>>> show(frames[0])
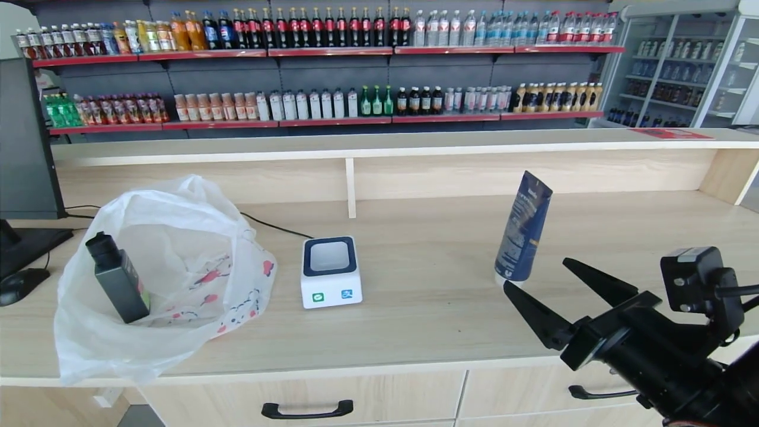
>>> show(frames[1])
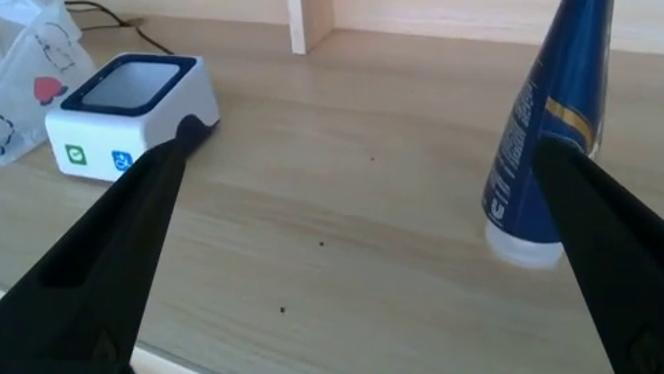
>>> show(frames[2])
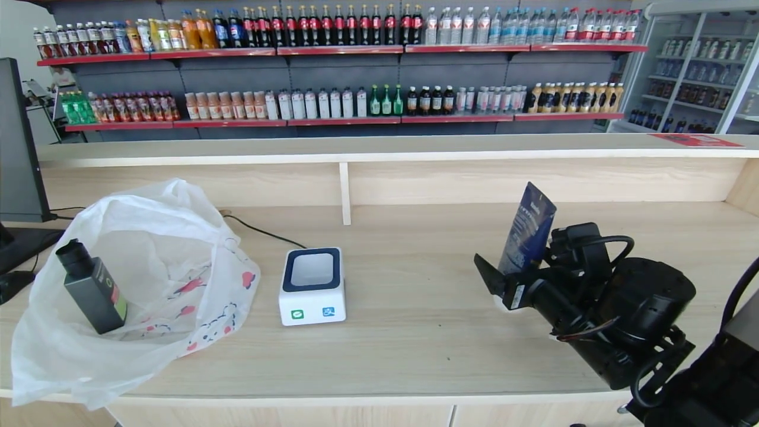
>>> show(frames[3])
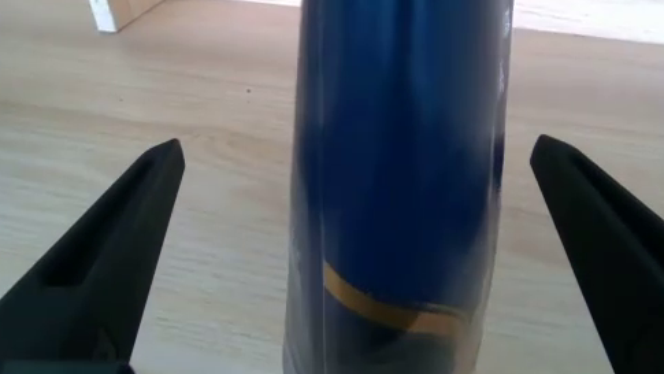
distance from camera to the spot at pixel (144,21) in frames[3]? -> 411 mm
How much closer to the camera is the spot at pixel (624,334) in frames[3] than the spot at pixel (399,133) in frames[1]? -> 313 mm
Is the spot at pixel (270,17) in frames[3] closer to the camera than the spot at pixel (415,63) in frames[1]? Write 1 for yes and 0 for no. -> 1
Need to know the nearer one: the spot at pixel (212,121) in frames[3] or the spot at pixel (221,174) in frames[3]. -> the spot at pixel (221,174) in frames[3]
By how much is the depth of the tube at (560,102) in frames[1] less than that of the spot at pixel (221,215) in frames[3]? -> 41 mm
